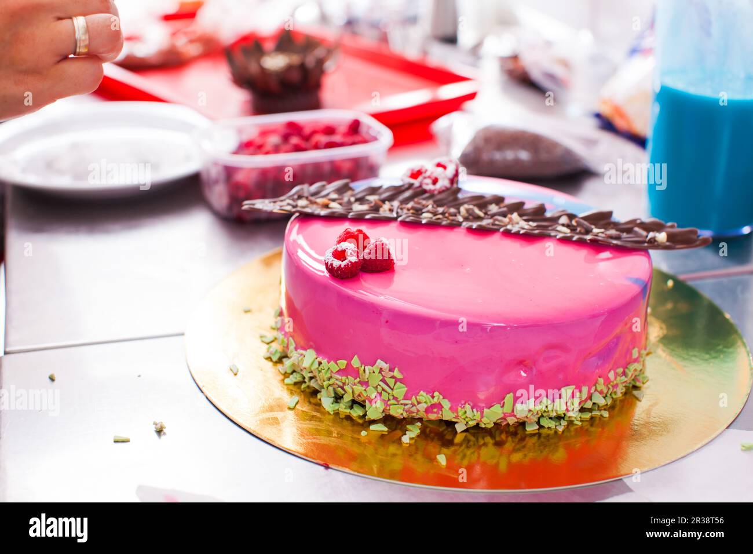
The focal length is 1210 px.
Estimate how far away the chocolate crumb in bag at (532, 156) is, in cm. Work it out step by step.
Opposite edges: (459, 155), (591, 170)
Physical span ≈ 9.3 cm
Apparent span = √((591 − 459)² + (170 − 155)²) = 133 px
Distance = focal length × physical span ÷ apparent span = 1210 × 9.3 ÷ 133 = 84.6 cm
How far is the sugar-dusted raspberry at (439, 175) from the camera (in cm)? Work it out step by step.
Opposite edges: (421, 177), (459, 176)
Physical span ≈ 2.2 cm
Apparent span = √((459 − 421)² + (177 − 176)²) = 38 px
Distance = focal length × physical span ÷ apparent span = 1210 × 2.2 ÷ 38 = 70.1 cm
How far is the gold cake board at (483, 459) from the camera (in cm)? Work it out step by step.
Opposite edges: (184, 353), (752, 385)
Physical span ≈ 27.7 cm
Apparent span = √((752 − 184)² + (385 − 353)²) = 569 px
Distance = focal length × physical span ÷ apparent span = 1210 × 27.7 ÷ 569 = 58.9 cm
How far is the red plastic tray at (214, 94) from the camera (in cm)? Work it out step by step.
Opposite edges: (111, 65), (449, 113)
Physical span ≈ 28.7 cm
Apparent span = √((449 − 111)² + (113 − 65)²) = 341 px
Distance = focal length × physical span ÷ apparent span = 1210 × 28.7 ÷ 341 = 101.8 cm
